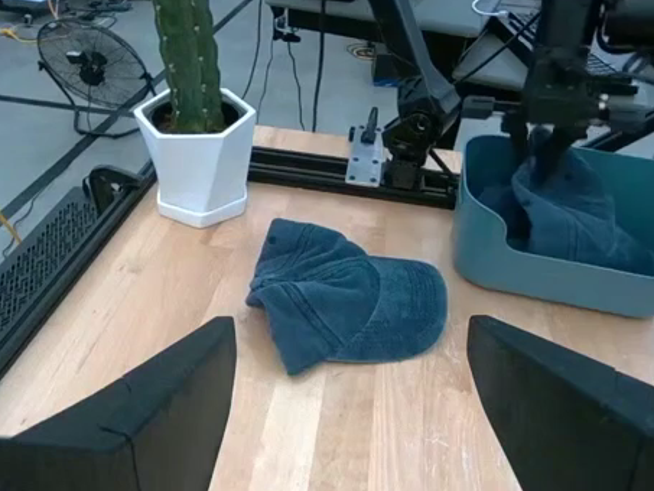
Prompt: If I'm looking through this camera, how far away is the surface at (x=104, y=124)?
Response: 257.9cm

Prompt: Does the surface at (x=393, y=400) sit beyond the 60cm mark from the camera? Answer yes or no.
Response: no

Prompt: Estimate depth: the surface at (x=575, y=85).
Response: 46.8cm

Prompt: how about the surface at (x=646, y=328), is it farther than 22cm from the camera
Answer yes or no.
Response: yes

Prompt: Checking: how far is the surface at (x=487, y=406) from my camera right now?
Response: 9.8cm

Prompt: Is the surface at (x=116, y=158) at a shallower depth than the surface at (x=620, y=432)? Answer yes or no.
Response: no

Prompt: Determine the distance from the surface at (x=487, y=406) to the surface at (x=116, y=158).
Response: 258.6cm

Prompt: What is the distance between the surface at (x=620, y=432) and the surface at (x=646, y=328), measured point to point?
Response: 58.7cm

